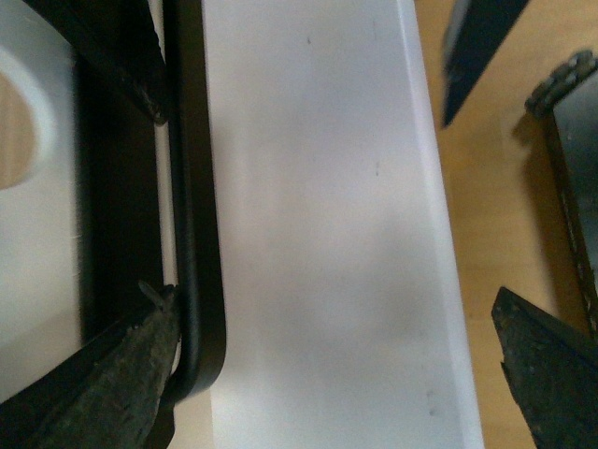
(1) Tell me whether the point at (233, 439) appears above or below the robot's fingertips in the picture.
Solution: below
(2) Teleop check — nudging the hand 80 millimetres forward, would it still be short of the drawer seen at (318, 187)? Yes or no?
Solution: yes
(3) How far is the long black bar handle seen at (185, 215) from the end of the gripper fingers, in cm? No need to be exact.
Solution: about 5 centimetres
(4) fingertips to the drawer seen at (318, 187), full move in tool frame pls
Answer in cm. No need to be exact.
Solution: 1 centimetre to the right, 4 centimetres down, 17 centimetres forward
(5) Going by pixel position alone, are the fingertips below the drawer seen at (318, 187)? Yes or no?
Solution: yes
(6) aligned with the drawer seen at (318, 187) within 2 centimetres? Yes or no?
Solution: no
